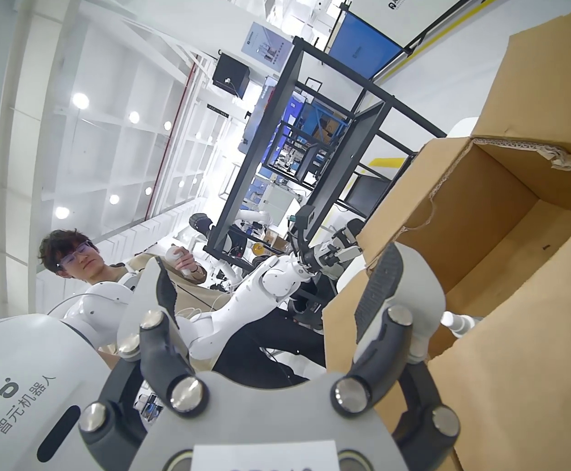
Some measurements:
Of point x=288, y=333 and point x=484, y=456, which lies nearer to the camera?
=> point x=484, y=456
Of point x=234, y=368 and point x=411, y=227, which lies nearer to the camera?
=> point x=411, y=227
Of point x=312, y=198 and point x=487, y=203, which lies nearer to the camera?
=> point x=487, y=203
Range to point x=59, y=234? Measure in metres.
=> roughly 0.872 meters
